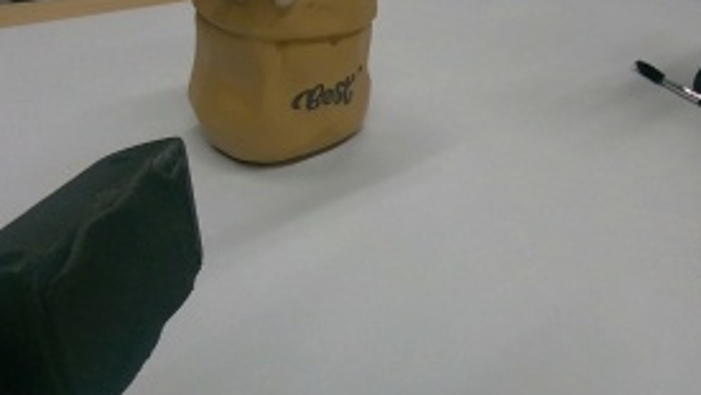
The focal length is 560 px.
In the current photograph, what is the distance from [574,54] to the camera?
39.2 centimetres

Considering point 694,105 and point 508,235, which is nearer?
point 508,235

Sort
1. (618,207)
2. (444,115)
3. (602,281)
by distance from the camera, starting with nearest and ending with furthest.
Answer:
(602,281) < (618,207) < (444,115)

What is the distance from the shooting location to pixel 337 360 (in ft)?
0.572

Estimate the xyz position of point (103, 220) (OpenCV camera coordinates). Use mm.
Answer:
(-30, 3, 72)

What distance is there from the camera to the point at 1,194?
9.17 inches

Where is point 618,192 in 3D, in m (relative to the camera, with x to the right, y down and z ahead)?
(0.129, -0.002, 0.253)

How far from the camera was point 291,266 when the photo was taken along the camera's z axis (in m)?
0.207

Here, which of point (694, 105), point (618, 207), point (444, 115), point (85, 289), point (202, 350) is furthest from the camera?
point (694, 105)

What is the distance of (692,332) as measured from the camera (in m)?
0.185

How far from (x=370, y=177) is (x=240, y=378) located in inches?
4.50

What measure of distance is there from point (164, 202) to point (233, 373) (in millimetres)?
101

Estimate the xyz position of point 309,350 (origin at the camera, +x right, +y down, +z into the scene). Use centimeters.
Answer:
(-1.2, 4.8, 17.7)

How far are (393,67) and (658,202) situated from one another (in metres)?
0.180

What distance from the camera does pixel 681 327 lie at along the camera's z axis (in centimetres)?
18.7

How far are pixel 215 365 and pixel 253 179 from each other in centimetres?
9.6

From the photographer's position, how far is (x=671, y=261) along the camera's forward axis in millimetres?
215

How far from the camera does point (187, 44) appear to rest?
0.361 meters

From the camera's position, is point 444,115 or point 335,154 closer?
point 335,154

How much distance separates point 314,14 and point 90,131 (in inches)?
4.98

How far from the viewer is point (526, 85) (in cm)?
34.5

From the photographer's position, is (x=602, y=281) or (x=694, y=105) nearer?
(x=602, y=281)

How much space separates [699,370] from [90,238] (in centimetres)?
18.7
